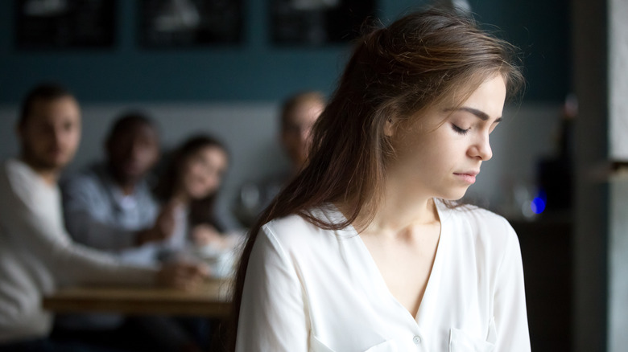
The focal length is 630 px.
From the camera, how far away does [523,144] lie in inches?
151

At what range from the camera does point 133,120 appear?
309 centimetres

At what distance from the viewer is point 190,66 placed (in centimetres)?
408

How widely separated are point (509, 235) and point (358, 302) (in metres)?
0.28

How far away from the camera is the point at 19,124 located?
212cm

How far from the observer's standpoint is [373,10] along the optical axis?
3.91 m

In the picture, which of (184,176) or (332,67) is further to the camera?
(332,67)

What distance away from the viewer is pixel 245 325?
34.7 inches

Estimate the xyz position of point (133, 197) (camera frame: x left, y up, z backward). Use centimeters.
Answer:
(88, -10, -306)

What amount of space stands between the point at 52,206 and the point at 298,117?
3.40ft

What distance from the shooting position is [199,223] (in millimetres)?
3158

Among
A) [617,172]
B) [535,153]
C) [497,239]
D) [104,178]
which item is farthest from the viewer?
[535,153]

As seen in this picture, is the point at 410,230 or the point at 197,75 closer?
the point at 410,230

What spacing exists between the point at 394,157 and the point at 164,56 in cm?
344

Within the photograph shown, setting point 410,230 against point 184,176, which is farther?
point 184,176

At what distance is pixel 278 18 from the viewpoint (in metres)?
3.99

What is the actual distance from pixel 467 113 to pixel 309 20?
327cm

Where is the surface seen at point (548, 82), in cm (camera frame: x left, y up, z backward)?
(-146, 58, -389)

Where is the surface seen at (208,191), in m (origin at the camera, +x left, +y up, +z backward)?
(0.53, -0.08, -3.15)

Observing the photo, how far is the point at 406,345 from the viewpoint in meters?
0.89

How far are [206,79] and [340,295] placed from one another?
3.35m

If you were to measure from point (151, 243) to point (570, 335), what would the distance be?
2.13 meters

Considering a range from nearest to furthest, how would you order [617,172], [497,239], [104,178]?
[497,239] < [617,172] < [104,178]
